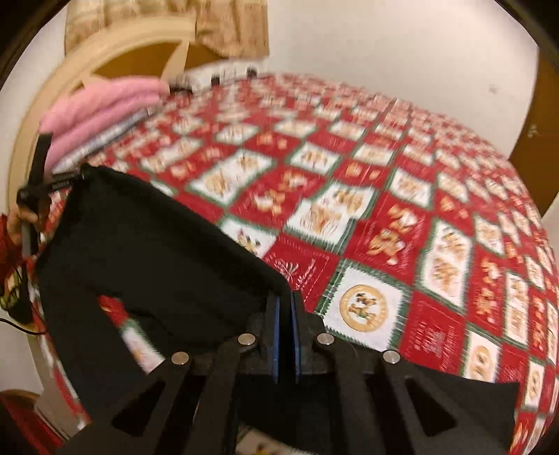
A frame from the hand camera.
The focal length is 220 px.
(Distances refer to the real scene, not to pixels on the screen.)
The distance of the spot at pixel (x=263, y=229) from the spot at pixel (x=394, y=251) is about 175 millimetres.
Looking at the spot at pixel (x=165, y=90) and the spot at pixel (x=294, y=155), the camera sits closer to the spot at pixel (x=294, y=155).
Going straight from the spot at pixel (x=294, y=155) to the spot at pixel (x=118, y=325) covers 403 millimetres.
The estimated distance from the spot at pixel (x=140, y=368) to the spot at pixel (x=165, y=90) is 925 millimetres.
Of the spot at pixel (x=118, y=325) and the spot at pixel (x=394, y=251), the one in front from the camera's view is the spot at pixel (x=118, y=325).
Between the spot at pixel (x=263, y=229) and the spot at pixel (x=140, y=368), the nearer to the camera turns out to be the spot at pixel (x=140, y=368).
In camera coordinates, the spot at pixel (x=385, y=215) has a depth of 290 millimetres.
